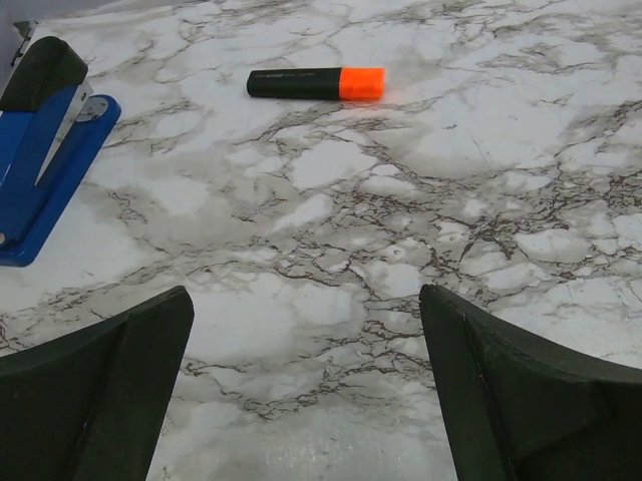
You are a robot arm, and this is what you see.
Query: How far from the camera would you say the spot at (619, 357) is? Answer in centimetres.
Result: The depth is 18.8 centimetres.
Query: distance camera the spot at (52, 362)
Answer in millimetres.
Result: Estimated at 77 millimetres.
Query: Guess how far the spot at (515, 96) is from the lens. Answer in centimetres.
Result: I'd estimate 29.1 centimetres.
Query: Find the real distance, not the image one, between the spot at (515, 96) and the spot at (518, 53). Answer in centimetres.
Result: Looks like 5.6 centimetres.
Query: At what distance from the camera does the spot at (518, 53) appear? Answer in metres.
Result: Approximately 0.318 metres.
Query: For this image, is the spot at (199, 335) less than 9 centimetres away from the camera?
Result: no
